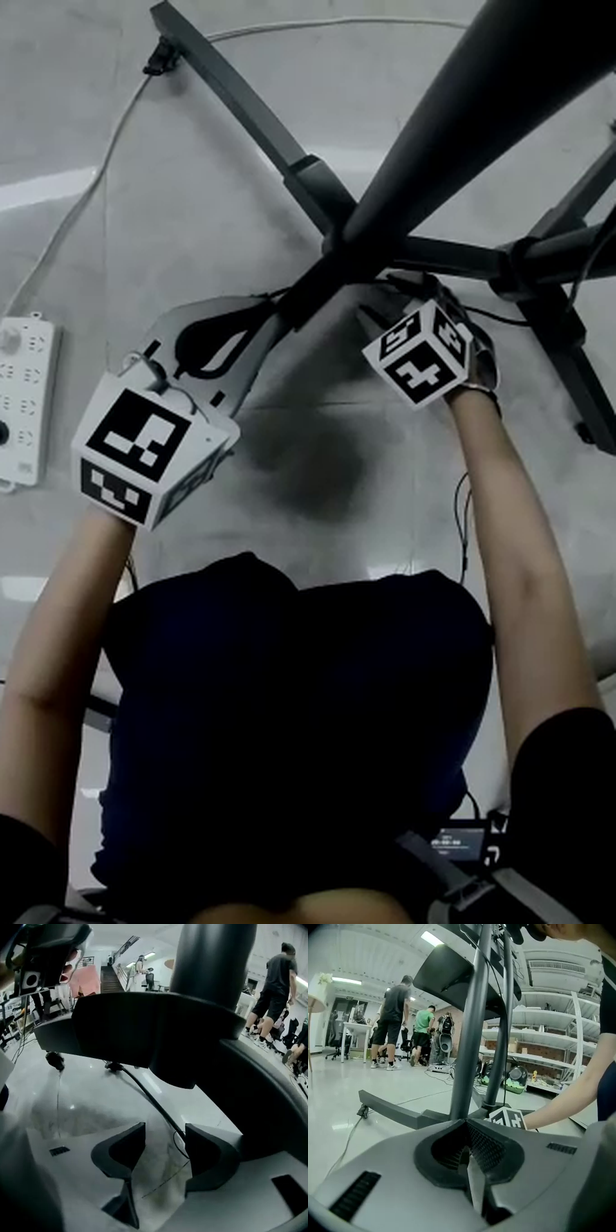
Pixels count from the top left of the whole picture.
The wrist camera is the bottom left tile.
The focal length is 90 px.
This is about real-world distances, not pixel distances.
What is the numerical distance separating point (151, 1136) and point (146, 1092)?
0.073 m

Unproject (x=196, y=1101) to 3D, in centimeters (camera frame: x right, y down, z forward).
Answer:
(7.8, 4.4, 15.3)

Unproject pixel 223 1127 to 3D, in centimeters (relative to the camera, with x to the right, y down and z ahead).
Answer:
(11.4, 8.4, 11.4)

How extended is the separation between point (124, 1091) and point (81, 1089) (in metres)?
0.090

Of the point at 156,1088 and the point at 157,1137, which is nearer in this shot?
the point at 157,1137

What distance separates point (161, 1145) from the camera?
10.6 cm

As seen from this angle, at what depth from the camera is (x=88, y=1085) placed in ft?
0.538

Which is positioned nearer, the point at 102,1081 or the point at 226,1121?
the point at 226,1121

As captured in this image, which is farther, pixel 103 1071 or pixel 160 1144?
pixel 103 1071

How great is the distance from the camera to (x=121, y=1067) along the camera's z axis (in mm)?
189

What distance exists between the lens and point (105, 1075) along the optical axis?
184 mm

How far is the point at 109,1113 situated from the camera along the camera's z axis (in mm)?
131

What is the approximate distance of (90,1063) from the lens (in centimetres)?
20.9

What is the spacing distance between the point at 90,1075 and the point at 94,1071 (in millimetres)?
14

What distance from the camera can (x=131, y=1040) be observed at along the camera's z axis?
95 mm

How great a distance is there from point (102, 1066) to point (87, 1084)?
55 millimetres

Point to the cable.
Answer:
(151, 1099)

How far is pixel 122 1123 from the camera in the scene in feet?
0.403
